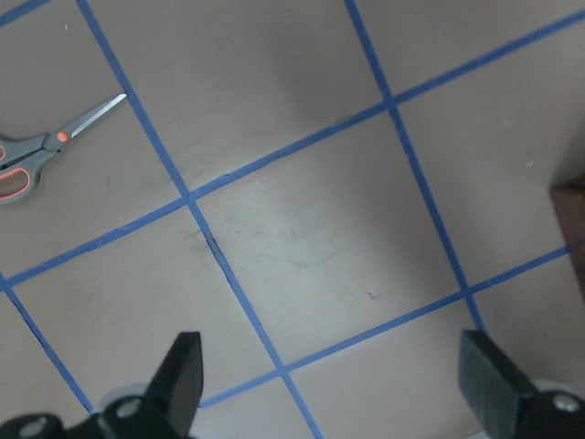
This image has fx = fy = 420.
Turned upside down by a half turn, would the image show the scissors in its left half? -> No
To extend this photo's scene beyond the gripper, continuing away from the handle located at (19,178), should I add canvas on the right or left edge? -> Right
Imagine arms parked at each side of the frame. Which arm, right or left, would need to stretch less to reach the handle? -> Left
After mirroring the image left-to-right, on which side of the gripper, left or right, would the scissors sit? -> Right
